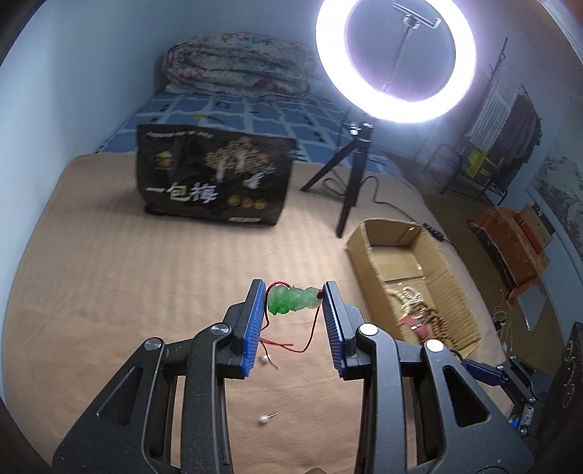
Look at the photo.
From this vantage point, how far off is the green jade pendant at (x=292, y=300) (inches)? 4.6 inches
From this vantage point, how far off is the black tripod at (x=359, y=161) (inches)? 14.0 inches
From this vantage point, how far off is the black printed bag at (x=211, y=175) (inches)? 11.9 inches
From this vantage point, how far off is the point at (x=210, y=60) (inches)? 28.0 inches
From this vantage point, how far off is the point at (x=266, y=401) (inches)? 7.5 inches
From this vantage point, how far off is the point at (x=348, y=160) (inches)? 26.4 inches
